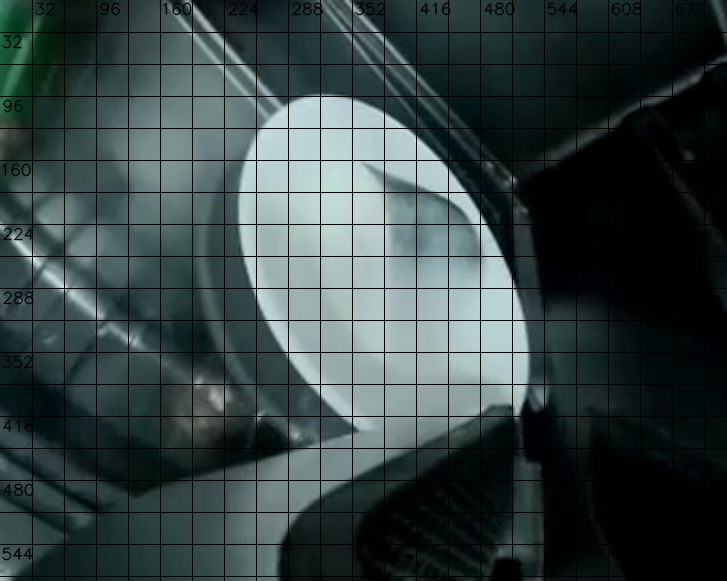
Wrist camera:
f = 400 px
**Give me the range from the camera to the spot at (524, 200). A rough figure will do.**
The depth is 28 cm.

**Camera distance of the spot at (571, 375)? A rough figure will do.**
Somewhere near 18 cm.

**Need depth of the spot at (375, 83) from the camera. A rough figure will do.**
The depth is 23 cm.

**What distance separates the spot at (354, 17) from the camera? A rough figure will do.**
Its depth is about 23 cm.

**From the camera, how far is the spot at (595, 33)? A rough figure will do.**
About 19 cm.

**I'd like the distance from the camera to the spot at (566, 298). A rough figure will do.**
It's about 20 cm away.

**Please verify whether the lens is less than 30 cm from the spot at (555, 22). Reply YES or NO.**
YES.

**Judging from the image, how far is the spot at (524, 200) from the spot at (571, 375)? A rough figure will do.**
Around 15 cm.

